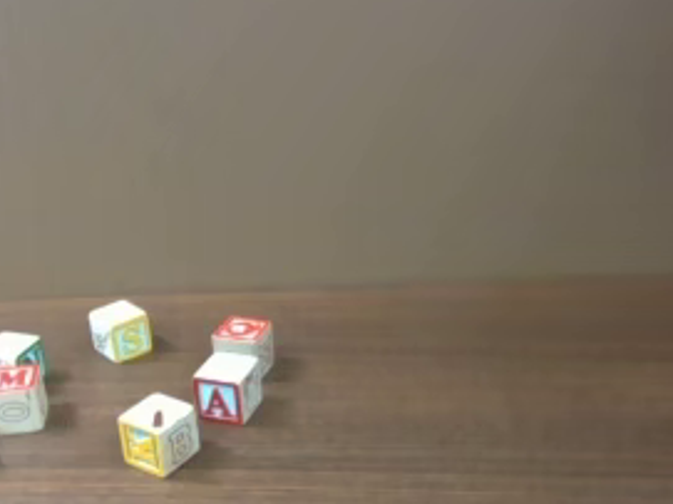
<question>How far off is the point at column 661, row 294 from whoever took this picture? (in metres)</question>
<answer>approx. 0.599m</answer>
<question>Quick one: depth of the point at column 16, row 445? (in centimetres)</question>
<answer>approx. 43.8cm</answer>
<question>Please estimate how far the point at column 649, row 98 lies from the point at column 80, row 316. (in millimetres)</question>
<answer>approx. 433mm</answer>
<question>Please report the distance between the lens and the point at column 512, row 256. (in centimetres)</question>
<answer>approx. 63.1cm</answer>
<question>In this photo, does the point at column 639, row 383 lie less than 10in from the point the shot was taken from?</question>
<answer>no</answer>
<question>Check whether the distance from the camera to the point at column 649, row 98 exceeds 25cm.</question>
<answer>yes</answer>
